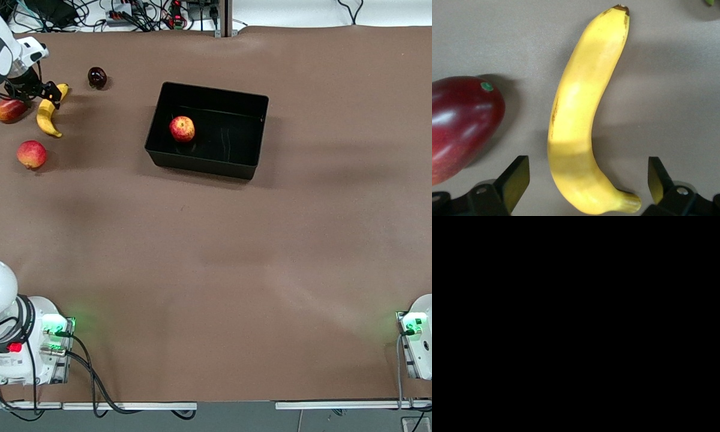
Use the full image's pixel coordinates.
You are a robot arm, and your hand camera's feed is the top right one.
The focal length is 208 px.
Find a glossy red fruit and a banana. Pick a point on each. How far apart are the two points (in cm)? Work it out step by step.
Glossy red fruit: at (458, 125), depth: about 14.8 cm
Banana: at (584, 114), depth: about 16.4 cm
Gap in the image plane: about 8.9 cm
Depth gap = 16.4 - 14.8 = 1.6 cm
Total distance = sqrt(gap in the image plane^2 + depth gap^2) = sqrt(8.9^2 + 1.6^2) = 9.0 cm
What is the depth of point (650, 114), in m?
0.202
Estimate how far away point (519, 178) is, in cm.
13.4
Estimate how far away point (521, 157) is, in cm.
14.6
